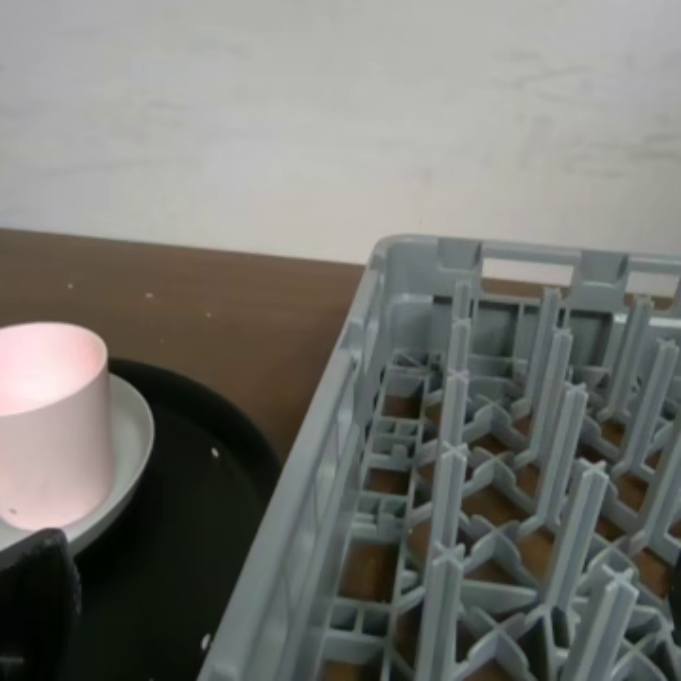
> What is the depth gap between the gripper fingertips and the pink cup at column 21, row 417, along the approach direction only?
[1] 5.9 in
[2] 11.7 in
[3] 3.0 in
[1] 5.9 in
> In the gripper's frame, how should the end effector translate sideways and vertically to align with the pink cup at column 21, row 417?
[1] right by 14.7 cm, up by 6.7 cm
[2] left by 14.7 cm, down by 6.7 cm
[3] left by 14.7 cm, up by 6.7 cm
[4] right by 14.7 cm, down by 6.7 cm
[2] left by 14.7 cm, down by 6.7 cm
